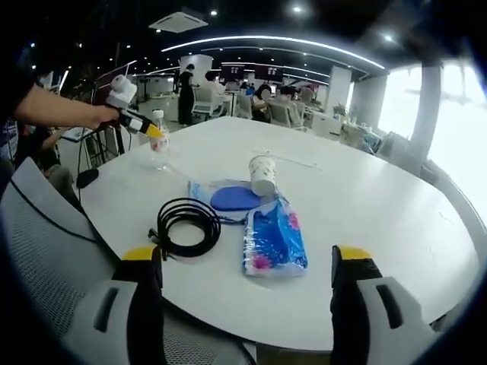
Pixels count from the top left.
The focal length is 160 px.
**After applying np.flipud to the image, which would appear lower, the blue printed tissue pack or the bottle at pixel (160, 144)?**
the bottle

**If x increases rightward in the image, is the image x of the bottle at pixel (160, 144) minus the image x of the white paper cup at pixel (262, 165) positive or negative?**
negative

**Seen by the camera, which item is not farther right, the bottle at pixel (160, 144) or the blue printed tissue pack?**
the bottle

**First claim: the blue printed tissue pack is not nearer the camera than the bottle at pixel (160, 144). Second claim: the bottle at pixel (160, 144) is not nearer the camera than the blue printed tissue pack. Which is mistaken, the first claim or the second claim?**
the first claim

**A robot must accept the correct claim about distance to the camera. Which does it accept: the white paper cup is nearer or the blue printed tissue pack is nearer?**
the blue printed tissue pack is nearer

